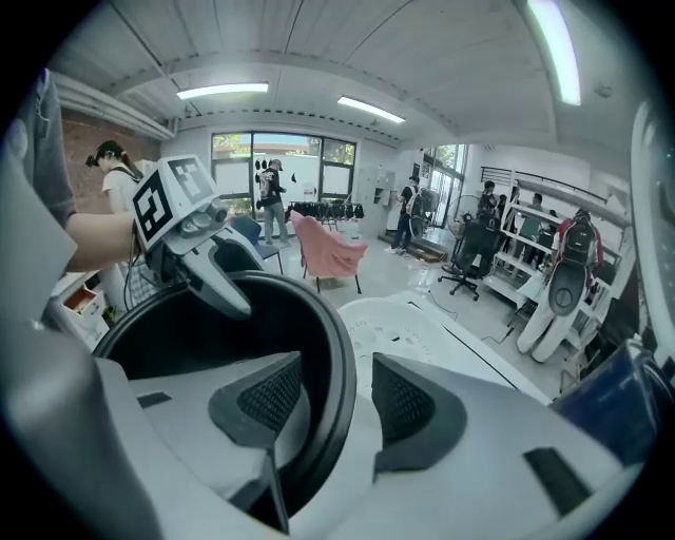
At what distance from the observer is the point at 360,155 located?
3550mm

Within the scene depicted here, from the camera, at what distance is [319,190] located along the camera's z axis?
3.878 meters

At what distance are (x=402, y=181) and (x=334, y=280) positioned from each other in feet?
13.547

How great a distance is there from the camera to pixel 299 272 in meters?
2.303

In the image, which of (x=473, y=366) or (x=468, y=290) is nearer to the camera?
(x=473, y=366)

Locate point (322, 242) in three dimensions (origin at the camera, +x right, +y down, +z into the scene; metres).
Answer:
(-0.141, -0.292, 1.380)

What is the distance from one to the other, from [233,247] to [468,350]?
478 millimetres

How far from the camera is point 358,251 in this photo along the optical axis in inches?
62.72

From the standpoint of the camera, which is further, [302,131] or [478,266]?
[302,131]

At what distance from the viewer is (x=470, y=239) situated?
5.431ft

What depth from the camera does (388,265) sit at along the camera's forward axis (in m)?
2.707

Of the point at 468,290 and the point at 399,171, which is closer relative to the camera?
the point at 468,290

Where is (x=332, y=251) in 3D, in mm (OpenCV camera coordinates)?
(-50, -219, 1462)

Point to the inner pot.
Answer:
(178, 327)

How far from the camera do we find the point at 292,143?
307.4cm

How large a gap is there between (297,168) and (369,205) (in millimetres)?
2023

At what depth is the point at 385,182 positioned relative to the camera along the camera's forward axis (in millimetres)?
3639

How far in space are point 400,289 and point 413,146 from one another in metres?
3.948
